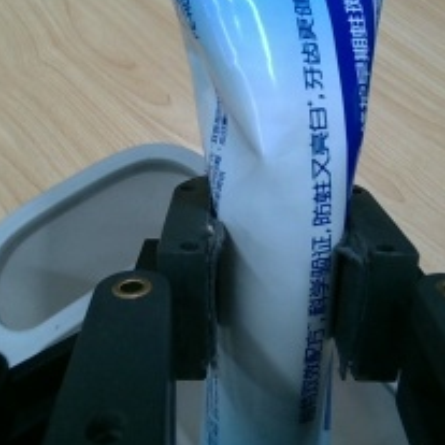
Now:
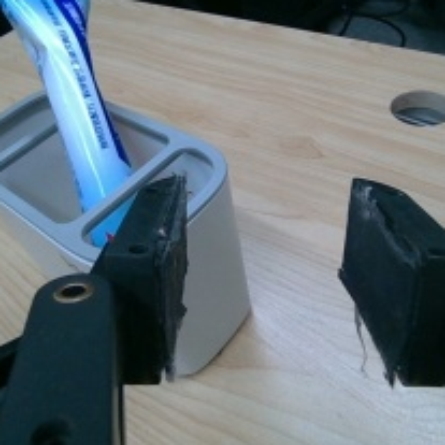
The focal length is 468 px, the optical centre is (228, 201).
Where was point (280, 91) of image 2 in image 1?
out of view
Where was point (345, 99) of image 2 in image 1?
out of view
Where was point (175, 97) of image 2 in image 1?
hidden
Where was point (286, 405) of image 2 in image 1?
out of view
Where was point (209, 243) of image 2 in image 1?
out of view
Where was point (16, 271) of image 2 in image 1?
hidden
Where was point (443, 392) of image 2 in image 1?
out of view
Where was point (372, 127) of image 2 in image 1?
out of view
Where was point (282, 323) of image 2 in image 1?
out of view
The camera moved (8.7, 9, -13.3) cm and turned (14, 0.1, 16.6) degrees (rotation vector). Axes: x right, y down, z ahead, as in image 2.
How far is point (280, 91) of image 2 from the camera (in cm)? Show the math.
Same point in image 1: out of view, so can't triangulate
Depth by eye: about 43.7 cm
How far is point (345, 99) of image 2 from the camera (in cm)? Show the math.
Same point in image 1: out of view, so can't triangulate
Depth by eye: about 41.1 cm
